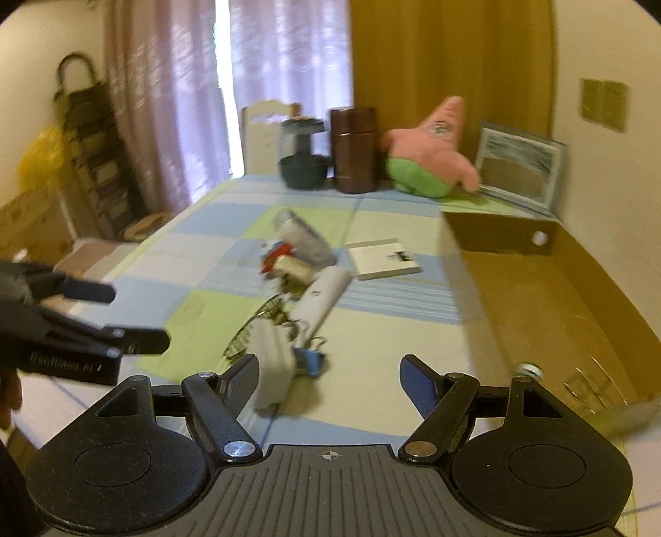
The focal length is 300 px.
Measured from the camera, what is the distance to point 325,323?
0.335m

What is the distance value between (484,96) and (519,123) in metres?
0.107

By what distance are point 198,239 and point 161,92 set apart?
5.338 ft

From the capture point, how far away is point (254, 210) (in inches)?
23.65

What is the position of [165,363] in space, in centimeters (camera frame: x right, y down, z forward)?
(-17.5, 8.2, 28.8)

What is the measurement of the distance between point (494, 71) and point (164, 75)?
1.775m

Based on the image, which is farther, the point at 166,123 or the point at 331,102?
the point at 166,123

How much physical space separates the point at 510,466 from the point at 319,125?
27.33 inches

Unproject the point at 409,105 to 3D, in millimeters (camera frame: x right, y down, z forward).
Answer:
(182, -413, 607)

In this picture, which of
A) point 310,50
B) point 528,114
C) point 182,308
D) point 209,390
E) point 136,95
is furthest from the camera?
point 136,95

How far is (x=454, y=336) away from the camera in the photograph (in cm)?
30.7

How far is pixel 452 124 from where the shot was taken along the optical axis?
1.828 ft

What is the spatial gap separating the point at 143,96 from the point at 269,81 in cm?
88.9

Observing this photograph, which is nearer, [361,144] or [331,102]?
[361,144]

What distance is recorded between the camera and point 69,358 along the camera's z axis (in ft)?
0.323

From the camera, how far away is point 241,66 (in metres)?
1.288

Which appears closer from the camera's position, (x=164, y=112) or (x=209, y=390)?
(x=209, y=390)

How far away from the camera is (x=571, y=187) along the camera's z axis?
48.2 cm

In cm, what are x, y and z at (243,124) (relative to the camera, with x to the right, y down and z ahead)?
(-42.6, -79.9, 134.5)

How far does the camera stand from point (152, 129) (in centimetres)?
156.8

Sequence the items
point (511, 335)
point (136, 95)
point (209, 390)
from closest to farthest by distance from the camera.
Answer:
point (209, 390)
point (511, 335)
point (136, 95)

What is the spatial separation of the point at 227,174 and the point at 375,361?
5.578 ft

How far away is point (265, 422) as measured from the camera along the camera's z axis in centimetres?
23.7
